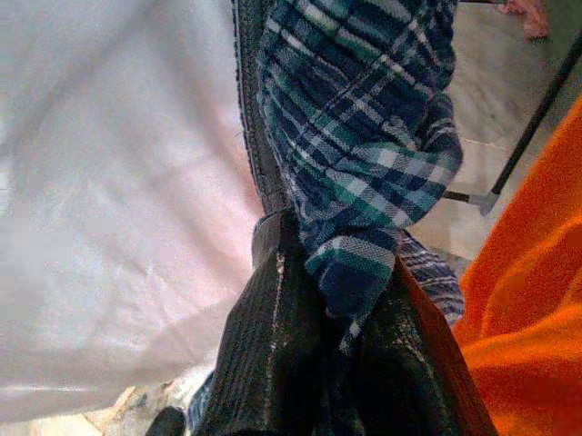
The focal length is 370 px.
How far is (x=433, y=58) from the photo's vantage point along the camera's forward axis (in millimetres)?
67

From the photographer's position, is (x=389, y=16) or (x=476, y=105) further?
(x=476, y=105)

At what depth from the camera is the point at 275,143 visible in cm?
7.4

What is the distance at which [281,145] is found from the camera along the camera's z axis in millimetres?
73

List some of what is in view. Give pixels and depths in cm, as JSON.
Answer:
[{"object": "plaid cloth", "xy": [363, 208], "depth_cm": 6.3}]

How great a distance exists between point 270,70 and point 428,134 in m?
0.032

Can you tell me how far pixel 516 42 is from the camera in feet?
2.983

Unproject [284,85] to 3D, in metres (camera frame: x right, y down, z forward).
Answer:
(-0.002, -0.024, 0.070)

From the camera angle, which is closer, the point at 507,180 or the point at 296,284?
the point at 296,284

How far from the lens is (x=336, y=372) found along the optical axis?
6.3 centimetres

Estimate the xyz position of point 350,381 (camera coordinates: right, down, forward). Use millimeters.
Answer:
(10, 29, 63)

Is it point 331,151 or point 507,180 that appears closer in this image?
point 331,151

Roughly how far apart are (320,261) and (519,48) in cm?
108.8

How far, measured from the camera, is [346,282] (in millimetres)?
61

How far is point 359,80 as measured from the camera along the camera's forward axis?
0.066 metres

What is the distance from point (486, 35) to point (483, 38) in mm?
12

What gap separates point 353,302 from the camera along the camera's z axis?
6.2 centimetres
